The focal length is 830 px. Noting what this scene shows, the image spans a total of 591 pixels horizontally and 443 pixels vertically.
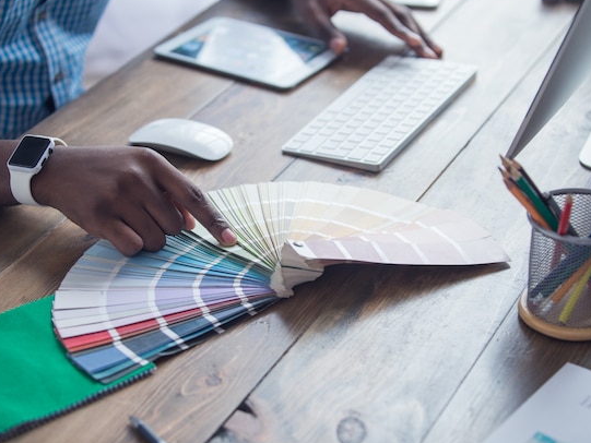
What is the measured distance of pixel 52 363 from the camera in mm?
839

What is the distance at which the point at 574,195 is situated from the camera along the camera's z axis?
0.88 meters

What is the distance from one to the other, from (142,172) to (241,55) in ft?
1.67

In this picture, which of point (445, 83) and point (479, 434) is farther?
point (445, 83)

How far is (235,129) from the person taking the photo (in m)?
1.30

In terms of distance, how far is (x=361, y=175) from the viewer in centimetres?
116

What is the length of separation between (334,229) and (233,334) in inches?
8.0

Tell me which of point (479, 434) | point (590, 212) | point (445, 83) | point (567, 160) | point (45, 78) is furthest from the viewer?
point (45, 78)

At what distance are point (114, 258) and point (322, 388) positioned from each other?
1.10 ft

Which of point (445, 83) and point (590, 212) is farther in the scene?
point (445, 83)

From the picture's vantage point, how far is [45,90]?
1.63 metres

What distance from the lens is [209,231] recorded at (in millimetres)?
1019

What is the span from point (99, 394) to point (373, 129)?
2.03ft

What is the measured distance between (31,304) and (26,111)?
0.79 meters

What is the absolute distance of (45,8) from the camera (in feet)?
5.27

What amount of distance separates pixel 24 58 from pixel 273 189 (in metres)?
0.72

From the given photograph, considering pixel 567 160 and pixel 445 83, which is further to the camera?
pixel 445 83

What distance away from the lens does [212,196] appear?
1109mm

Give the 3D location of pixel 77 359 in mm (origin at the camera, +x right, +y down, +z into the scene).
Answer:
(-219, 139, 840)

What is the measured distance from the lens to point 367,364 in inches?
32.8

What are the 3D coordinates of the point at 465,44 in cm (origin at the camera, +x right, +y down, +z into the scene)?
(31, -32, 152)

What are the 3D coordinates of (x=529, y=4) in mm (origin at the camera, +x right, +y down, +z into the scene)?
(465, -431, 1647)

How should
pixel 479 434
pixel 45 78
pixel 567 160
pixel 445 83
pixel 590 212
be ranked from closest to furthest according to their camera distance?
pixel 479 434, pixel 590 212, pixel 567 160, pixel 445 83, pixel 45 78
